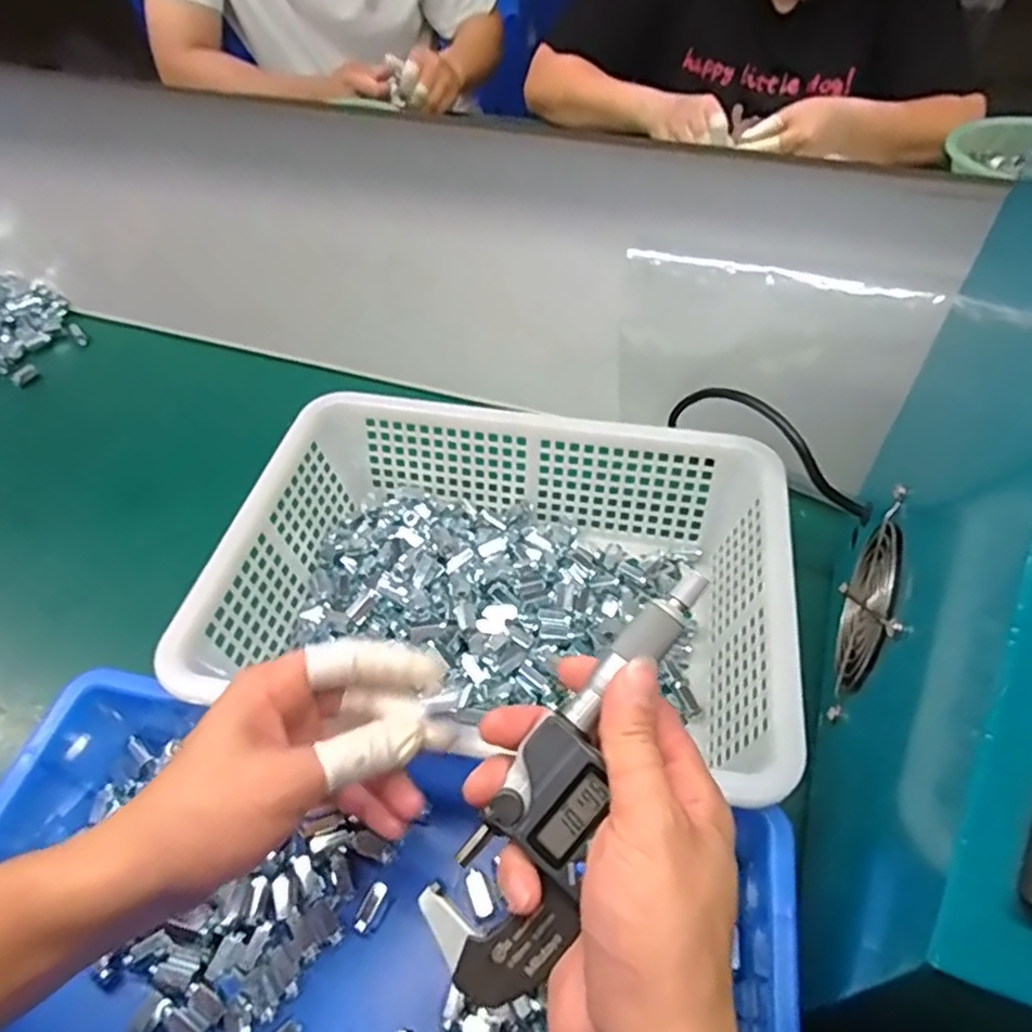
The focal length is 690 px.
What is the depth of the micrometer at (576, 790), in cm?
24.7
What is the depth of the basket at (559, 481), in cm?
42.7
